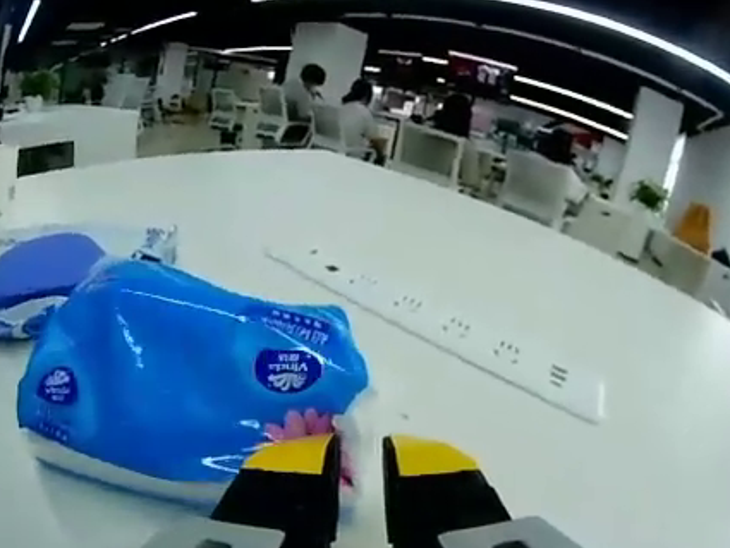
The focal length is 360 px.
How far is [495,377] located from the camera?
225mm

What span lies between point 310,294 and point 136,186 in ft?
1.296

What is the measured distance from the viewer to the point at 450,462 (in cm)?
8.6

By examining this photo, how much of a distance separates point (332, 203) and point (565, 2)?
3.889m

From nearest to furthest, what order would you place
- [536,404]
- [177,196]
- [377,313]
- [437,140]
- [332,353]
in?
[332,353], [536,404], [377,313], [177,196], [437,140]

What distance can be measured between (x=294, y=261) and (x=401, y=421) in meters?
0.193

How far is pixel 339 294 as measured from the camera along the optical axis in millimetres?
288

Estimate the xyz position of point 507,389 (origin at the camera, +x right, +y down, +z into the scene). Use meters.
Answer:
(0.093, 0.075, 0.215)

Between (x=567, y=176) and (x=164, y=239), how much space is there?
243.0 cm

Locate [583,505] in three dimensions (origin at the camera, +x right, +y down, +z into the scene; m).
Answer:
(0.114, 0.118, 0.132)

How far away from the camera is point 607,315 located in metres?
0.356

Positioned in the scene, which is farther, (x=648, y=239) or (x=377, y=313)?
(x=648, y=239)

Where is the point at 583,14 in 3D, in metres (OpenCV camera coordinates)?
(2.270, -2.624, 2.471)

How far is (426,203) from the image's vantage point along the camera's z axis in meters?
0.663

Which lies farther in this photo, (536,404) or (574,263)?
(574,263)

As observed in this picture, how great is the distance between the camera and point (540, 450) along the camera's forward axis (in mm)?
168

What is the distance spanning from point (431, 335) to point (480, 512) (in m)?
0.196

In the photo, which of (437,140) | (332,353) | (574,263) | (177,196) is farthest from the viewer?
(437,140)

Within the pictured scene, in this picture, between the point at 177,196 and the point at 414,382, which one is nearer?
the point at 414,382

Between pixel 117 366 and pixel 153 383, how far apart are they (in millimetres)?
15

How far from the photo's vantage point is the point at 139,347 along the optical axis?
11.0 cm

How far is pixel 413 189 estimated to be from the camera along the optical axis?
2.554 feet

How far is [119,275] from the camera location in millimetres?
120
